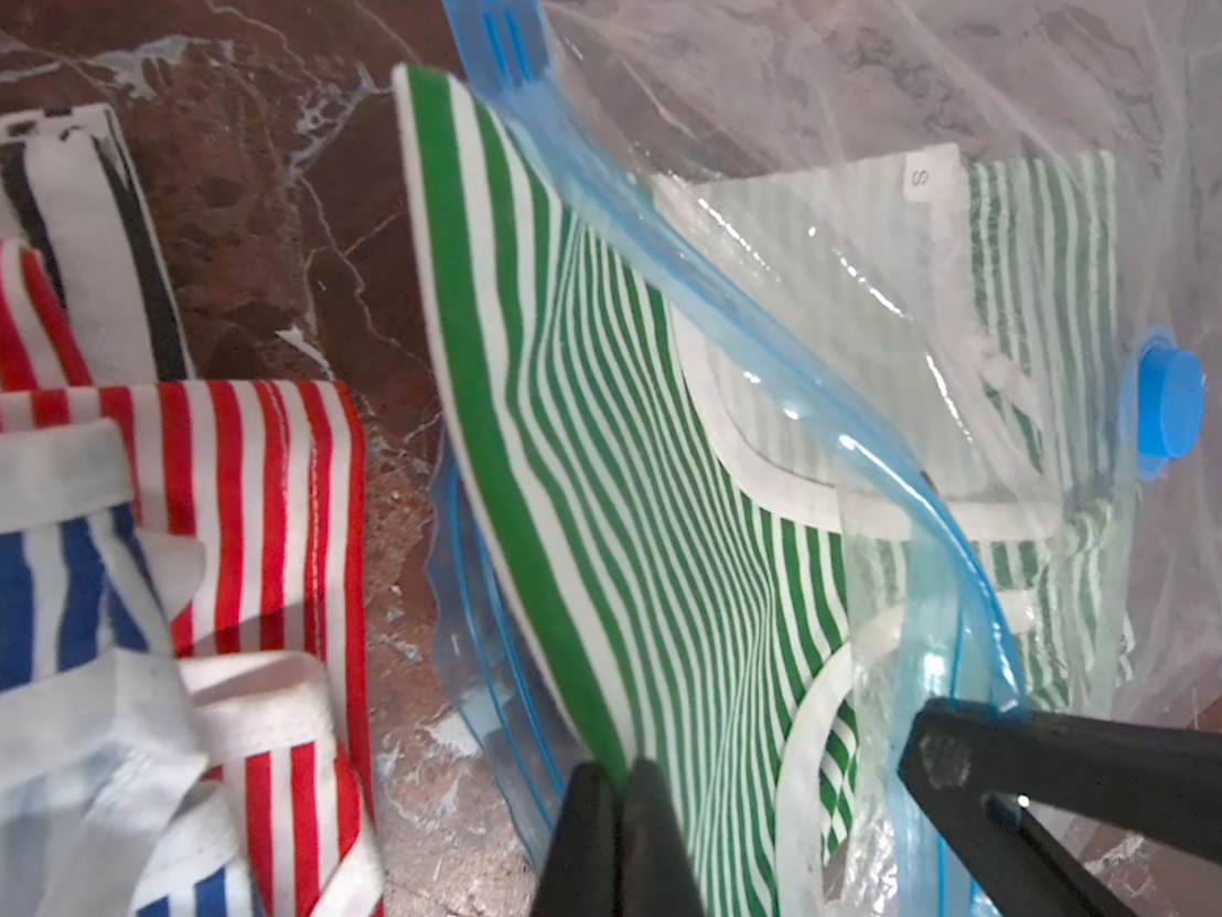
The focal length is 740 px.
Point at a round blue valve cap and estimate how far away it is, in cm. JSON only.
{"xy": [1168, 403], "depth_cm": 26.5}
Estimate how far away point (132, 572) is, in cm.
11.4
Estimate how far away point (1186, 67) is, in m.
0.310
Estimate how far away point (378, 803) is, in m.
0.183
